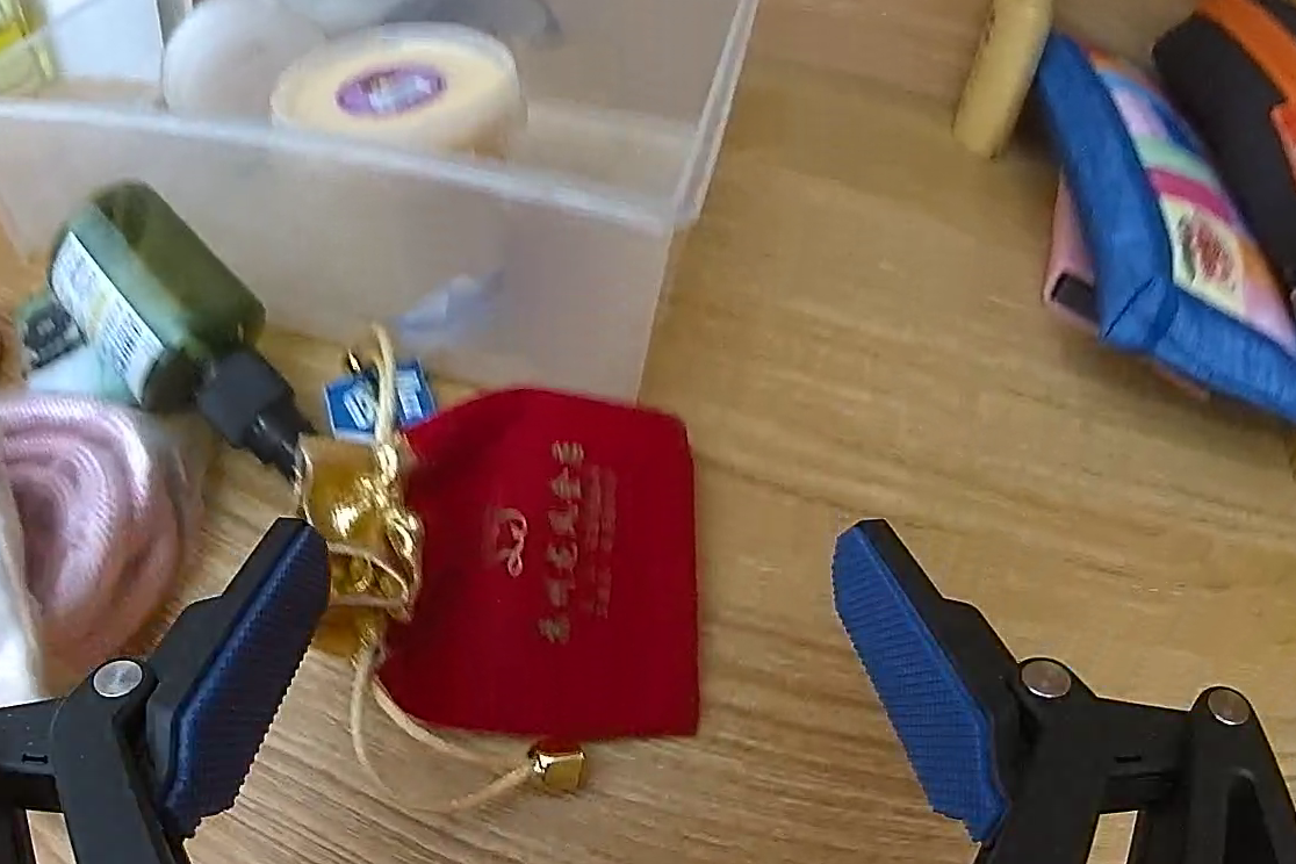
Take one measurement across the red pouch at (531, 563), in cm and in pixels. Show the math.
Actual size: about 5.9 cm
Opposite edges: (424, 552), (695, 581)
Size in the image = sqrt((695 - 424)^2 + (581 - 552)^2) = 273 px
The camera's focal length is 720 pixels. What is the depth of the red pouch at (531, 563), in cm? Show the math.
Distance from the camera = focal length * actual size / size in the image = 720 * 5.9 / 273 = 15.6 cm
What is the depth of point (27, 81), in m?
0.20
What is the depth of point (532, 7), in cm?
26.3
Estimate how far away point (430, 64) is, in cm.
18.3
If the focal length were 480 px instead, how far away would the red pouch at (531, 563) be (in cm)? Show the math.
Distance from the camera = focal length * actual size / size in the image = 480 * 5.9 / 273 = 10.4 cm
